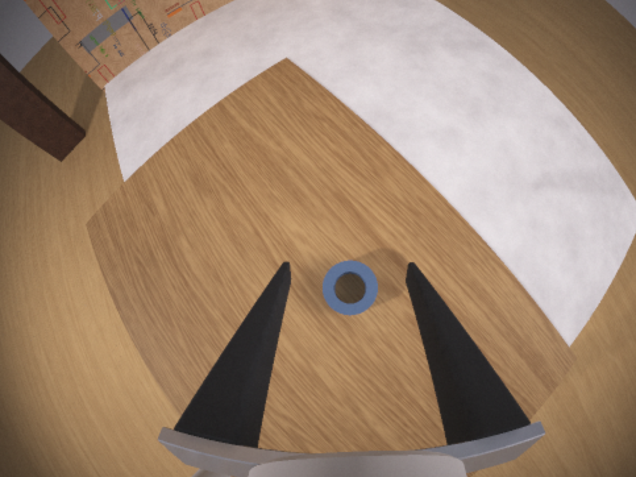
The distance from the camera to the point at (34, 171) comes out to 1282 millimeters.
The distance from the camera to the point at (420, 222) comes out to 306 millimeters.
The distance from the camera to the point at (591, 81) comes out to 1015 millimeters.
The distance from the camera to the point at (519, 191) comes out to 301 millimeters.
